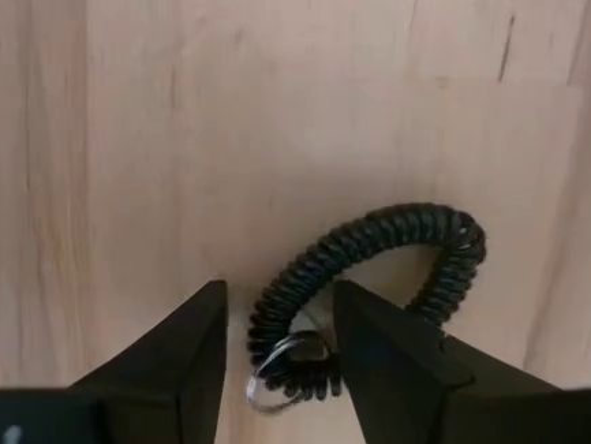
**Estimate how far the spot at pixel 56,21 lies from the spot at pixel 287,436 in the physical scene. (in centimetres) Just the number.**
11.1

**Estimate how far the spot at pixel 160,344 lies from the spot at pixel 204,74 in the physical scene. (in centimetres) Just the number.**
5.5

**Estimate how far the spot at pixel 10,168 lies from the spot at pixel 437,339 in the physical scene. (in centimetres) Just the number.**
9.0

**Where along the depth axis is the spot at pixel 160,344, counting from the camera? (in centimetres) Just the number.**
6.9

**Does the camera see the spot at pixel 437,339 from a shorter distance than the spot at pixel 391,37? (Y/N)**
Y

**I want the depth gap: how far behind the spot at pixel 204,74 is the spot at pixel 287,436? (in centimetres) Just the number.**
2.6

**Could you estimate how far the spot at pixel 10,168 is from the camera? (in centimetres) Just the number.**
8.7

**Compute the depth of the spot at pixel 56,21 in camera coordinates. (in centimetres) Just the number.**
8.2

